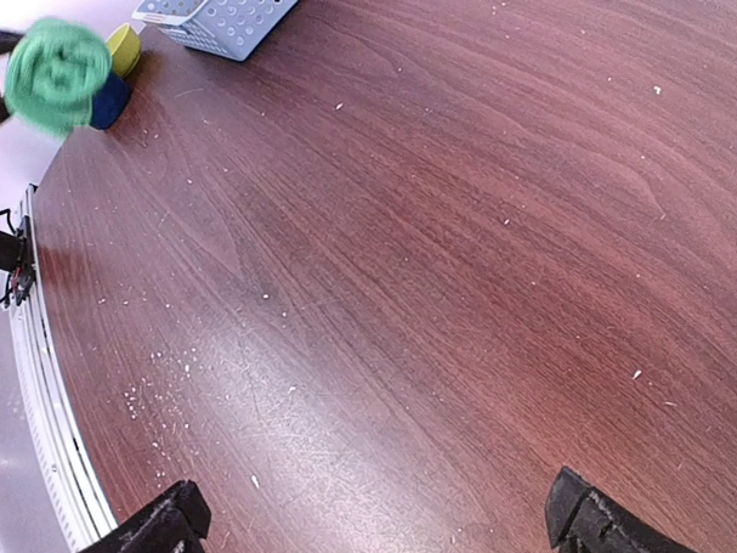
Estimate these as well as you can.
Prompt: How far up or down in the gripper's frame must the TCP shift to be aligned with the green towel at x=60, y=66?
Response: Shift 5.5 in up.

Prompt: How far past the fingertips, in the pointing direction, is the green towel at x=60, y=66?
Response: The green towel at x=60, y=66 is 5.8 in ahead.

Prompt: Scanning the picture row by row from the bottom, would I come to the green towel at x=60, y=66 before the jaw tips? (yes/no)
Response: No.

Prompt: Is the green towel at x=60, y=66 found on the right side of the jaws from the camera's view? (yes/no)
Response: No.

